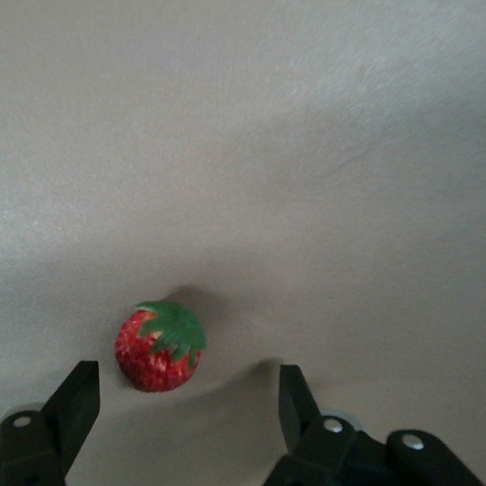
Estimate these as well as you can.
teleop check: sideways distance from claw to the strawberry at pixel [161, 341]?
left 7 mm
